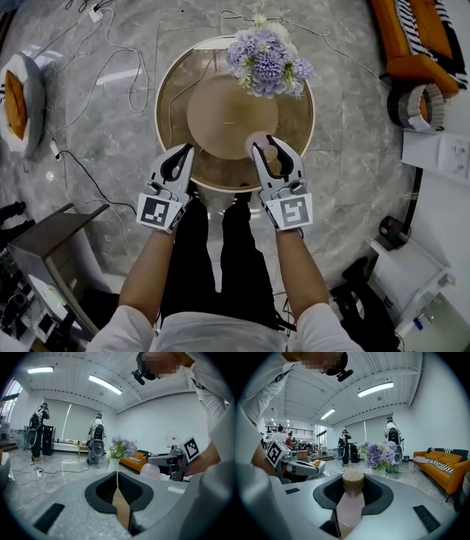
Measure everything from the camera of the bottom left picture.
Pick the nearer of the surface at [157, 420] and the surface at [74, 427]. surface at [157, 420]
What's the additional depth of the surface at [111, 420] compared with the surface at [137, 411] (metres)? 1.14
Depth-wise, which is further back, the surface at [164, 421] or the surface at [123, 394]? surface at [123, 394]
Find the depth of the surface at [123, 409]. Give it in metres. 2.99
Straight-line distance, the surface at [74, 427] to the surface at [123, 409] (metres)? 2.95
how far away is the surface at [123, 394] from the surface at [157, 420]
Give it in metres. 1.86
